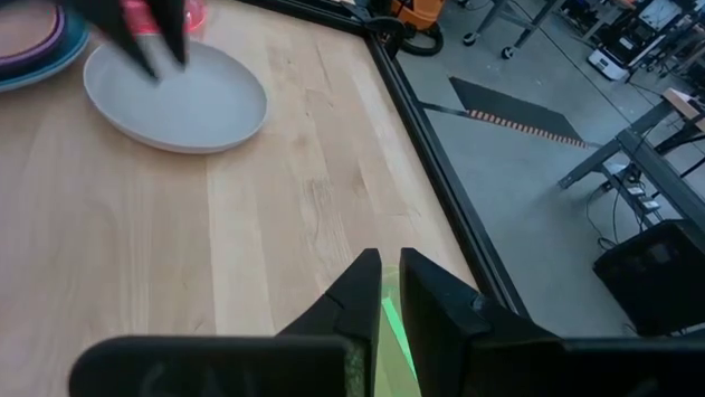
> Is point <163, 209> nearer the camera than point <546, 290>, or is it the reverse?
point <163, 209>
> Does point <656, 120> or the green plate seen at <392, 331> sit farther from the camera?
point <656, 120>
> Say whether point <7, 172> is located less than 0.1 meters from the camera that shot this. Write 1 for yes and 0 for no.
0
> Determine the distance from point <656, 120> to the green plate seen at <392, 331>.
~2.52 meters
> Relative to the camera, is point <524, 163> nearer than point <518, 249>? Write 1 for yes and 0 for no.
0
> Give the depth of point <564, 237> relative to the camera.
~2.16 meters
> How much distance lies between point <524, 163> and point <518, 249>, point to point?
~0.85 meters
